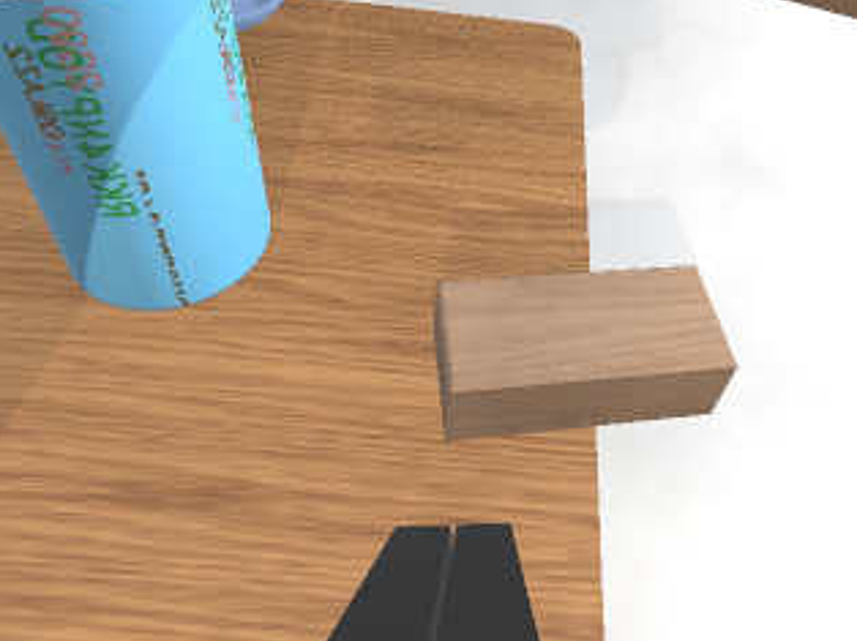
(1) What's the lateral misalignment of the block relative to the jaws (centimeters)? Count right as positive.
Solution: 2.5
(2) Would the gripper have to move left or right to meet the can?
Solution: left
(3) How far must the end effector move forward until its tips are level with the can (centimeters)?
Solution: 9.3
